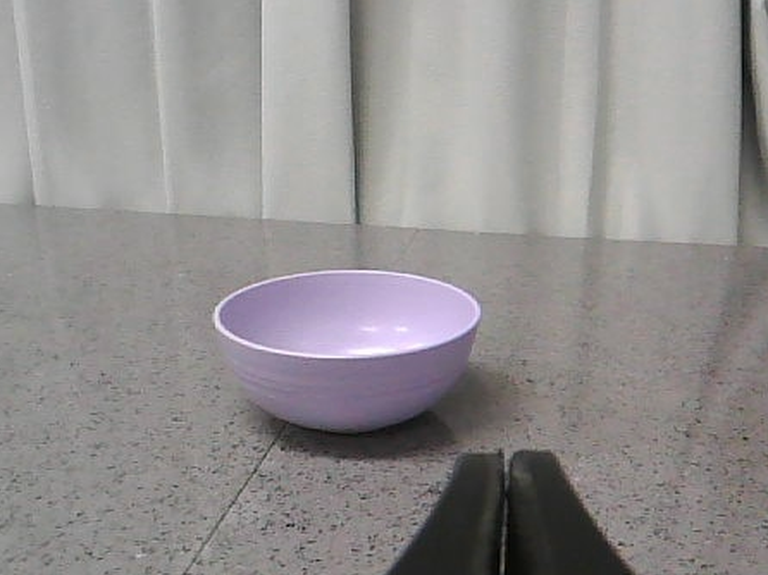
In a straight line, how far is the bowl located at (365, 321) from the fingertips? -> approx 389 mm
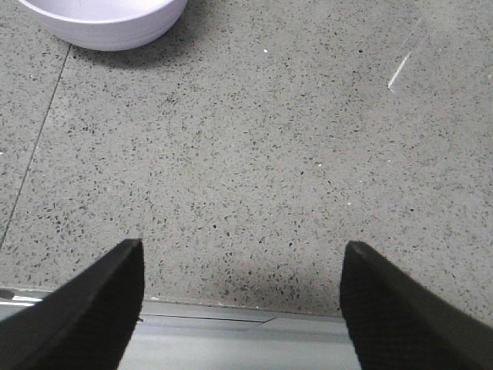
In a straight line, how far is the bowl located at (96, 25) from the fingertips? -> approx 200 mm
